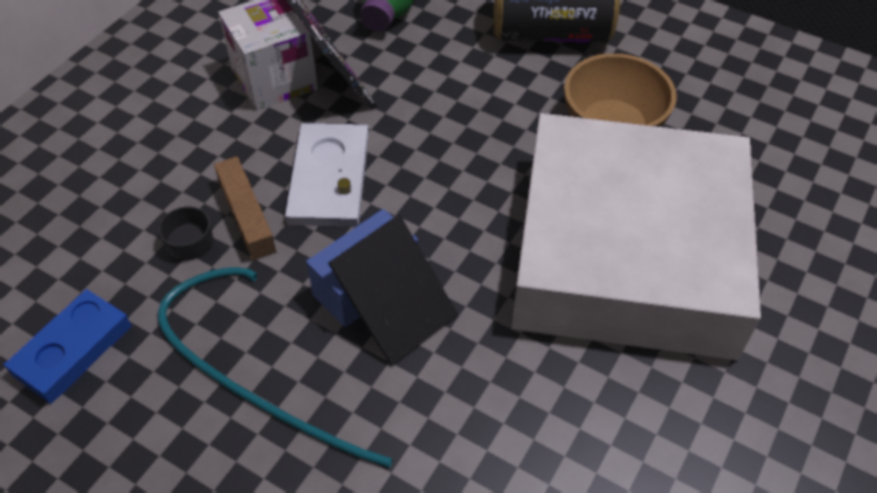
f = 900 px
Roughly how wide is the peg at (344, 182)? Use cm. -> 1.1 cm
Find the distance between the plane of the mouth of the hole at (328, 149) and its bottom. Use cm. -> 0.6 cm
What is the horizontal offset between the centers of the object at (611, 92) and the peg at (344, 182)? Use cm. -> 24.4 cm
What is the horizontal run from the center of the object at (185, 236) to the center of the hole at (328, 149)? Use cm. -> 13.7 cm
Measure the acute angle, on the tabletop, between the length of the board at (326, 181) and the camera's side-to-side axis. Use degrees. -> 88 degrees
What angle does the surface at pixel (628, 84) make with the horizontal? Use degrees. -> 63 degrees
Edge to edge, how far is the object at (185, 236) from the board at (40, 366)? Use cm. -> 6.2 cm
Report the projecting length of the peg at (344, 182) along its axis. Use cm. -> 0.9 cm
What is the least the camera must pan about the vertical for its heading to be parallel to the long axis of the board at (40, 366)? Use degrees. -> 34 degrees
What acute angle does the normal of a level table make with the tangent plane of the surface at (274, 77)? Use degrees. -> 0 degrees
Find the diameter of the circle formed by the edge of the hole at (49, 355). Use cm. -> 2.1 cm
